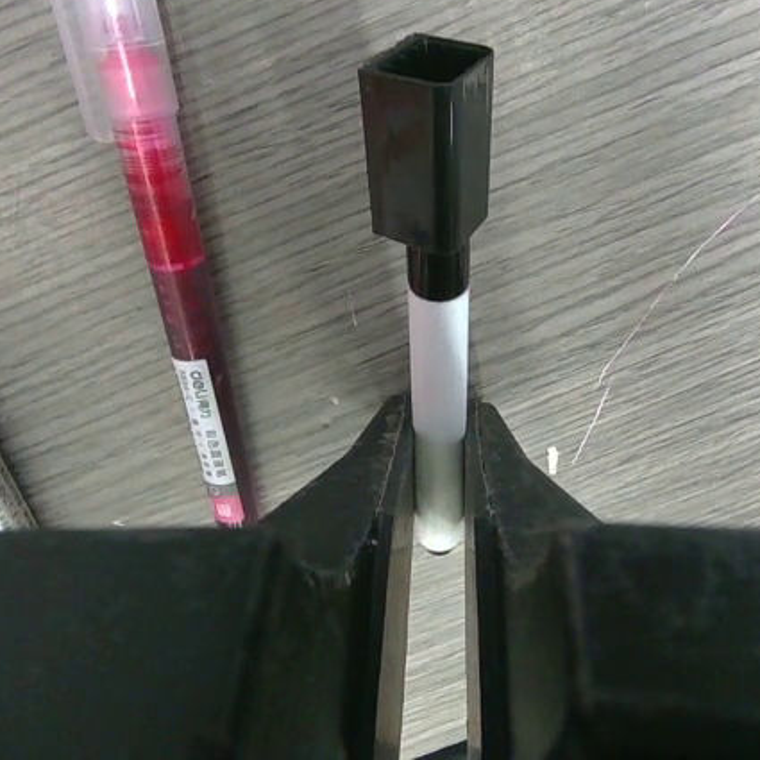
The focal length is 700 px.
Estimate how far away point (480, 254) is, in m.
0.14
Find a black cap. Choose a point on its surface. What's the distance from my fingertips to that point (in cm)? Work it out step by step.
Where the fingertips would meet: pixel (433, 413), depth ≈ 14.9 cm
Black cap: pixel (426, 90), depth ≈ 7.5 cm
Forward = object depth − fingertip depth = 7.5 − 14.9 = -7.4 cm
Right of the fingertips ≈ 0.0 cm
Down from the fingertips ≈ -4.3 cm
Total distance = √(forward² + right² + down²) = √((-7.4)² + 0.0² + (-4.3)²) = 8.6 cm
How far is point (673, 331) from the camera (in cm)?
15.3
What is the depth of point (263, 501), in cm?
15.8
